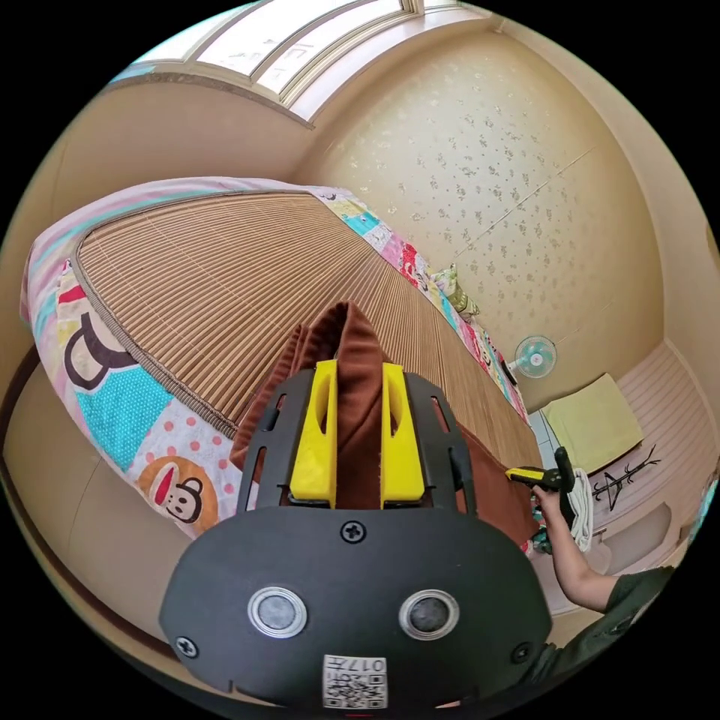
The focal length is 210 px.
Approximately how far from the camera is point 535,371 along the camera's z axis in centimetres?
162.7

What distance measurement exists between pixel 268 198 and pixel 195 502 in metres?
0.737

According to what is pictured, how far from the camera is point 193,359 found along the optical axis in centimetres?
18.8

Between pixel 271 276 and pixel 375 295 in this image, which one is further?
pixel 375 295

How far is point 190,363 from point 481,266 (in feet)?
6.453

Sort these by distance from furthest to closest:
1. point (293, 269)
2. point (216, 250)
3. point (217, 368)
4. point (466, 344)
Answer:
point (466, 344)
point (293, 269)
point (216, 250)
point (217, 368)

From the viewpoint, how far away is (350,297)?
1.618 feet

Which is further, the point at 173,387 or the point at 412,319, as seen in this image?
the point at 412,319

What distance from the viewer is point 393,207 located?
136.2 centimetres

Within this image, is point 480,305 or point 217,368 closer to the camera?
point 217,368

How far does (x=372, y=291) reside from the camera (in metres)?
0.596

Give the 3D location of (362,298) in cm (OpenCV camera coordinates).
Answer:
(-0.2, -18.0, 53.2)

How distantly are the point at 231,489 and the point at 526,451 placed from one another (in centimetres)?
150.4

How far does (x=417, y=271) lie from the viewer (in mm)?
1205

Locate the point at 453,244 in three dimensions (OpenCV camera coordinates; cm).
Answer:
(72.6, -99.0, 145.3)

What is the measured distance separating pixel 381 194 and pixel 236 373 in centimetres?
175.9

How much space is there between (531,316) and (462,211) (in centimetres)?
119.0

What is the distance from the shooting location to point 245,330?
9.97 inches

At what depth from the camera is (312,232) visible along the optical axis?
0.548 meters

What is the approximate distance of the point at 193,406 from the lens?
167 millimetres

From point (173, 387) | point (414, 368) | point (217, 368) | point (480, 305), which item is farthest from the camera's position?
point (480, 305)

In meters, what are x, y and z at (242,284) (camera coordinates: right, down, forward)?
(-0.188, -0.129, 0.285)

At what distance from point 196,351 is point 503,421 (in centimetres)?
121.6
